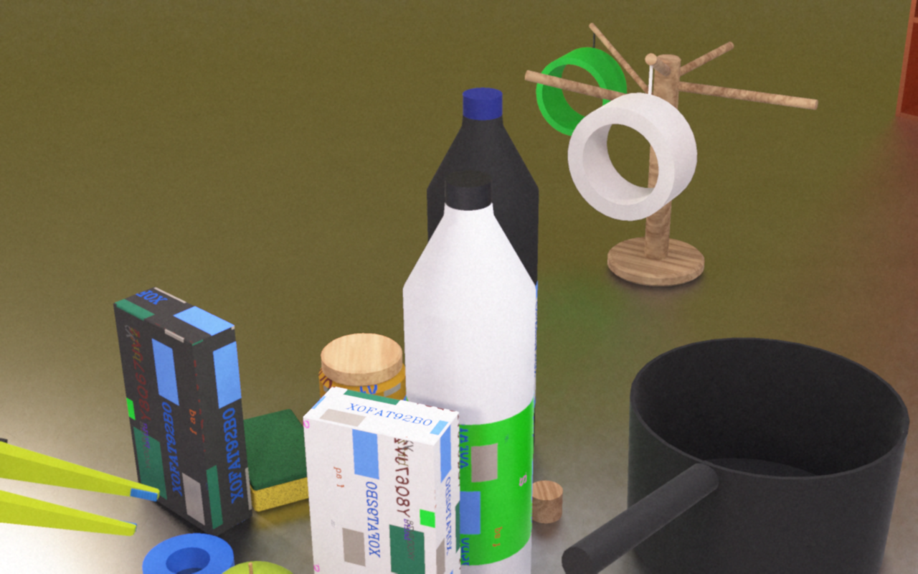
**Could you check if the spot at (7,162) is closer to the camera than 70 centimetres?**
No.

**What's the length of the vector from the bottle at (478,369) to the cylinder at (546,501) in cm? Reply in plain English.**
Around 21 centimetres.

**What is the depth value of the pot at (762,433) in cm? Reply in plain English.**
Estimated at 108 centimetres.

